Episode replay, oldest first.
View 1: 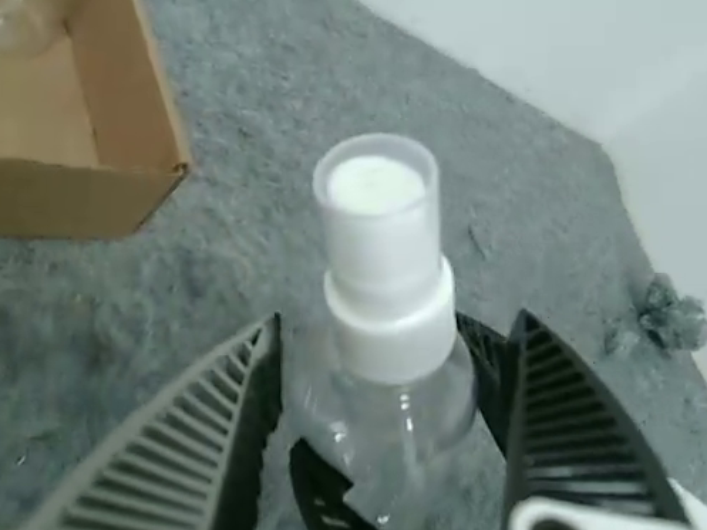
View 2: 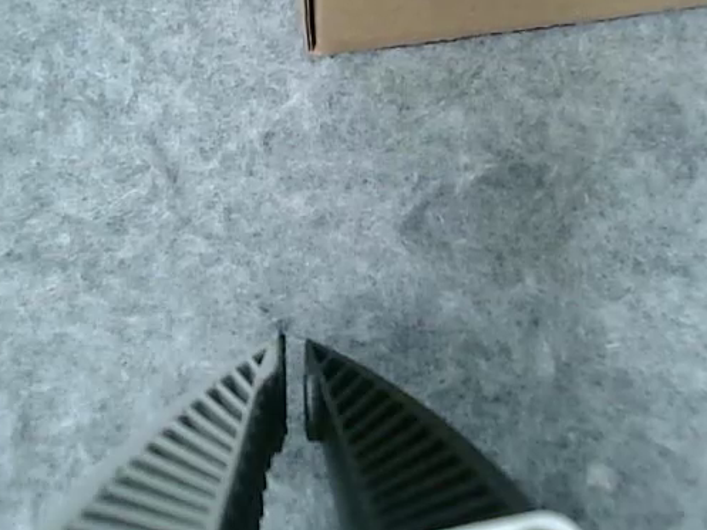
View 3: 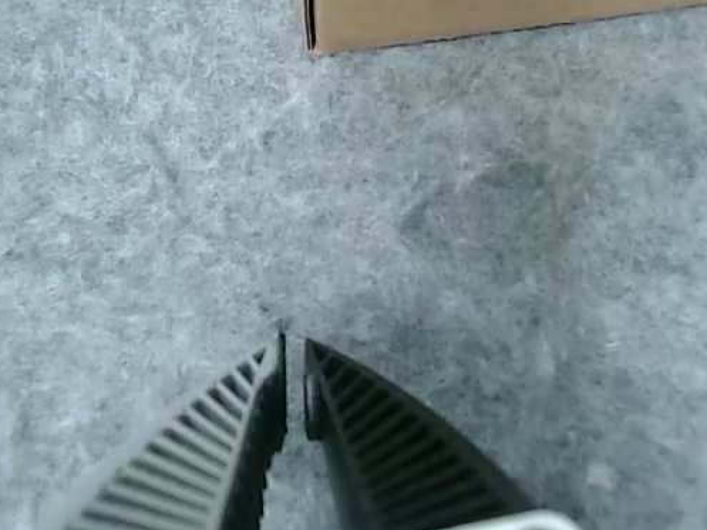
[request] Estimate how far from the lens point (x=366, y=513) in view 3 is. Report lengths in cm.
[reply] 8.5 cm
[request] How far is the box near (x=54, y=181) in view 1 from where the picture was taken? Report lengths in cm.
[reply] 21.3 cm
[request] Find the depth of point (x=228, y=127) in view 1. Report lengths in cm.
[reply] 33.9 cm
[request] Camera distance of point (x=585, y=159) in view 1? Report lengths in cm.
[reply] 61.9 cm
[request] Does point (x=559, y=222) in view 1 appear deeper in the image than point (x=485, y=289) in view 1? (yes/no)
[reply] yes
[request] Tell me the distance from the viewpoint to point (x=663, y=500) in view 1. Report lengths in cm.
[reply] 8.1 cm
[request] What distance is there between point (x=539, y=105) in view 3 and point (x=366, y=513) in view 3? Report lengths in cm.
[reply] 11.2 cm
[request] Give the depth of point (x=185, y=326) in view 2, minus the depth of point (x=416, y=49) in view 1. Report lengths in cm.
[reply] -35.2 cm
